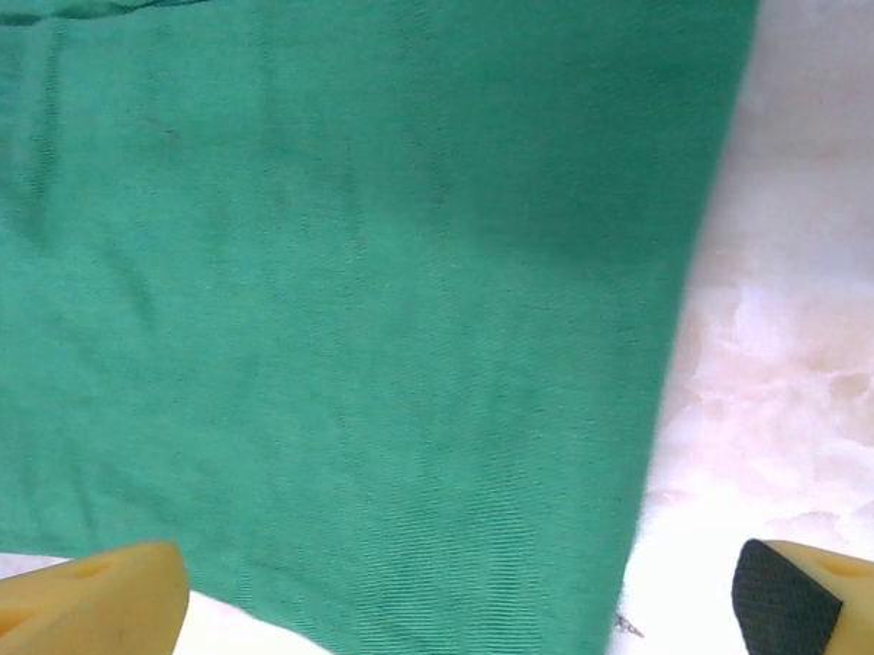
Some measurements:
The up/down offset of the flat cloth at (358, 290) from the tool axis, in the gripper frame, is 0.4 cm up.
Along the camera's viewing axis, the flat cloth at (358, 290) is 20.4 cm out.
Measured left/right from the fingertips, the flat cloth at (358, 290) sits 3.7 cm to the left.
